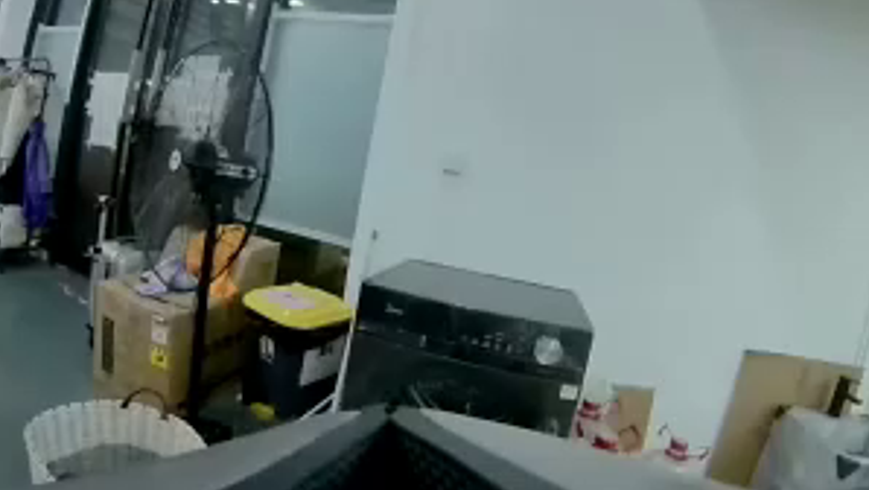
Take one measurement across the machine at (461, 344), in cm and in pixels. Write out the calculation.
Actual span ≈ 59.0 cm
Edges: (354, 330), (588, 361)
Apparent span = sqrt((588 - 354)^2 + (361 - 330)^2) = 236 px
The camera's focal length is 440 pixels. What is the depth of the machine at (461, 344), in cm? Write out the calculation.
Depth = focal length * actual span / apparent span = 440 * 59.0 / 236 = 110.0 cm
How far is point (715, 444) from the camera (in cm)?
146.5
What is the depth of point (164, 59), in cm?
270.9
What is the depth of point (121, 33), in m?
2.90
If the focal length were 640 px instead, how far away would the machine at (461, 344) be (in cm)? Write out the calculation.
Depth = focal length * actual span / apparent span = 640 * 59.0 / 236 = 160.0 cm
